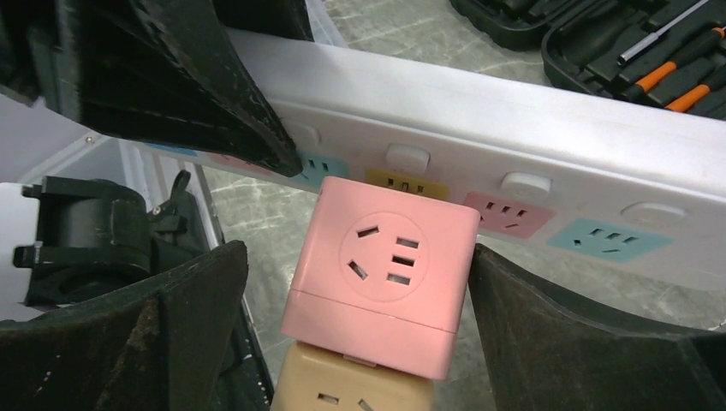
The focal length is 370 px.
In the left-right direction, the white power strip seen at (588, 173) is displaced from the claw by 7.3 centimeters right.
